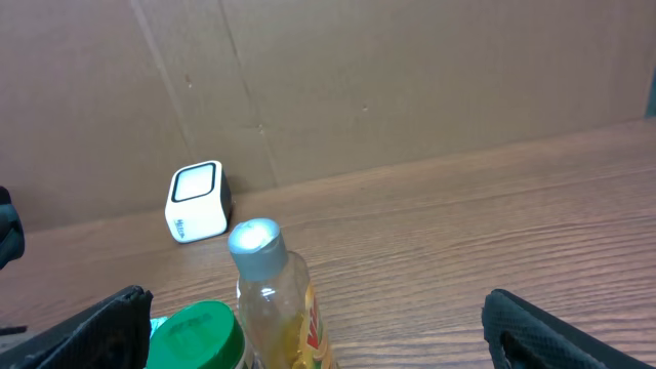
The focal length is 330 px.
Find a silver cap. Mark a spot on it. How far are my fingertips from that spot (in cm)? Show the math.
Where the fingertips would meet: pixel (324, 305), depth ≈ 9.5 cm
Silver cap: pixel (256, 244), depth ≈ 18.3 cm
Forward = object depth − fingertip depth = 18.3 − 9.5 = 8.8 cm
Right of the fingertips ≈ -3.7 cm
Down from the fingertips ≈ -0.1 cm
Straight-line distance = √(forward² + right² + down²) = √(8.8² + (-3.7)² + (-0.1)²) = 9.5 cm
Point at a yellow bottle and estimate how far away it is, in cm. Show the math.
Location: (279, 306)
Edge pixels: (239, 311), (312, 288)
Span in the image = √((312 − 239)² + (311 − 288)²) = 77 px
Actual span ≈ 4.6 cm
Depth = focal length × actual span ÷ span in the image = 330 × 4.6 ÷ 77 = 19.7 cm
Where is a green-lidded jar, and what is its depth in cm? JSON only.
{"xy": [199, 339], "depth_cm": 23.4}
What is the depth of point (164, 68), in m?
0.578
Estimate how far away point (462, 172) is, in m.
0.538
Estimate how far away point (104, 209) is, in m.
0.720
